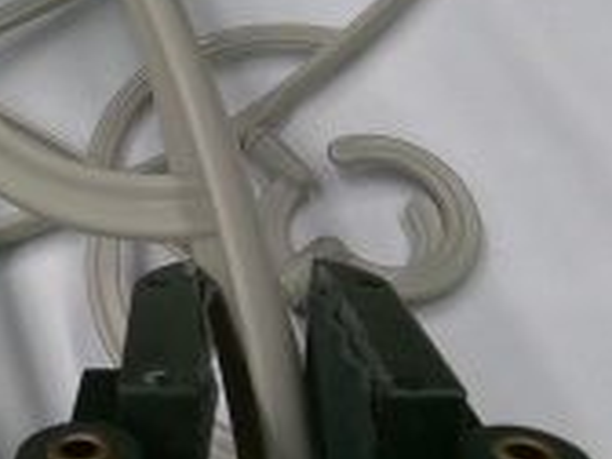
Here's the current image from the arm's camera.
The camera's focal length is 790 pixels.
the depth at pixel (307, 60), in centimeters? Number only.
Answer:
32.3
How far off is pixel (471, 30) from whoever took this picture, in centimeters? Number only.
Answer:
34.0
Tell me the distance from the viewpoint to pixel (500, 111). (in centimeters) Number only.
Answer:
31.6
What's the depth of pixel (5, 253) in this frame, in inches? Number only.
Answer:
10.2
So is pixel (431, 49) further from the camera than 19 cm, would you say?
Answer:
Yes
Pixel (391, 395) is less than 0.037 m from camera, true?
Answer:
No
